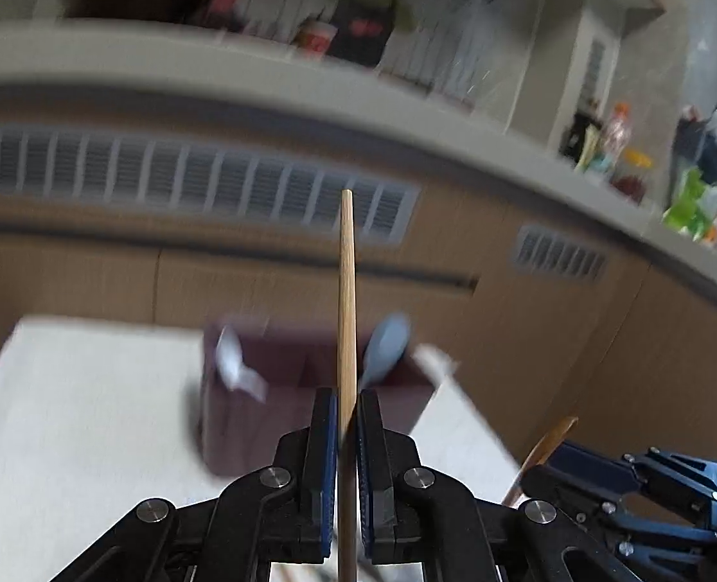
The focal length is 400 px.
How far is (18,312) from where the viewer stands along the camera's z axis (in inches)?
13.70

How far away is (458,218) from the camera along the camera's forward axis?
0.506 m

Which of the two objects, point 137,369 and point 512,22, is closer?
point 137,369

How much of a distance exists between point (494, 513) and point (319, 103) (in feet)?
1.231

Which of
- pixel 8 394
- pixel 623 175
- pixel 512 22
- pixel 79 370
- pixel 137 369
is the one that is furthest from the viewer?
pixel 512 22

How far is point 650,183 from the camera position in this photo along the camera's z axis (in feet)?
2.638

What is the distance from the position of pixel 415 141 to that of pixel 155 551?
43.2 cm

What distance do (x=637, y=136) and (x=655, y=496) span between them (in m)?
1.076

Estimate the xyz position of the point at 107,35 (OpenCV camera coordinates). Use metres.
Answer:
(-0.225, -0.235, 0.249)

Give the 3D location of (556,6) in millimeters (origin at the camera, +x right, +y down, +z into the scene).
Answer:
(615, -867, 860)

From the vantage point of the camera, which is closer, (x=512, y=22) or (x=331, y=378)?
(x=331, y=378)

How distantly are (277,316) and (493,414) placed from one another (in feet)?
1.726

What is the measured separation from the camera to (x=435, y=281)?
54.8 cm

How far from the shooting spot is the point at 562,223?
1.907ft

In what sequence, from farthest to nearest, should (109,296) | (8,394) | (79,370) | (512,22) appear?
1. (512,22)
2. (109,296)
3. (79,370)
4. (8,394)

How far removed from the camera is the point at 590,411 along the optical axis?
0.745 metres

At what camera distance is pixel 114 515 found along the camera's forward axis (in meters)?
0.212

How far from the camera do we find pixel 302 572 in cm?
22.8

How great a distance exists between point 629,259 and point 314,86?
28.47 inches

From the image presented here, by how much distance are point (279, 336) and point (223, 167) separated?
0.619 feet

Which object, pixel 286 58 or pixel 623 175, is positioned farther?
pixel 623 175

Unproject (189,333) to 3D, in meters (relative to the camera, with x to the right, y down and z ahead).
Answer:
(-0.202, 0.051, 0.443)

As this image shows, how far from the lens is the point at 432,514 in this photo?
0.223 ft
